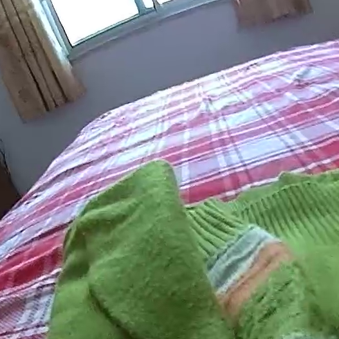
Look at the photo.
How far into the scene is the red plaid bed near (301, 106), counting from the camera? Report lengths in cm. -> 50.2
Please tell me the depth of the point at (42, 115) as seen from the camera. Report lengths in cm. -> 219.5
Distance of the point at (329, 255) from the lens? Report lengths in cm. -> 17.0
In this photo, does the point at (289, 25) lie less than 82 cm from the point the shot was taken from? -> No.
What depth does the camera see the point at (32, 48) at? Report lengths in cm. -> 199.3
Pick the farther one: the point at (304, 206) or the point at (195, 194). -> point at (195, 194)
